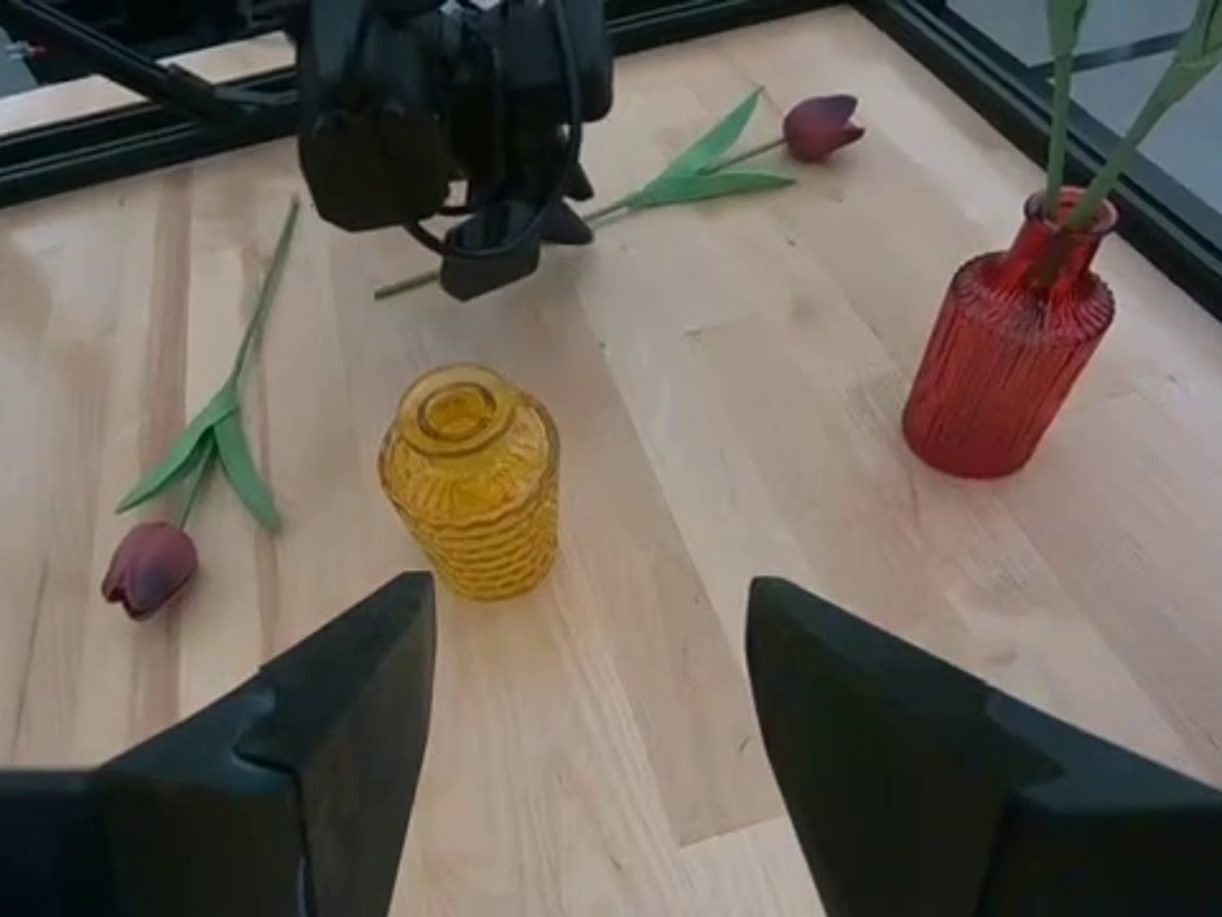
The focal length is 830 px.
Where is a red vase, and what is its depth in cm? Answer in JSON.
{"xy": [1006, 360], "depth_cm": 32.2}
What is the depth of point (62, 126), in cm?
65.1
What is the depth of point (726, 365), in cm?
43.9
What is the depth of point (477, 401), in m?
0.312
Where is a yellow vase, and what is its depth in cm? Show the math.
Position in the image: (469, 480)
Opposite edges: (380, 482), (556, 482)
Apparent size = 556 - 380 = 176 px
True size ≈ 6.8 cm
Depth = focal length · true size / apparent size = 830 · 6.8 / 176 = 32.1 cm
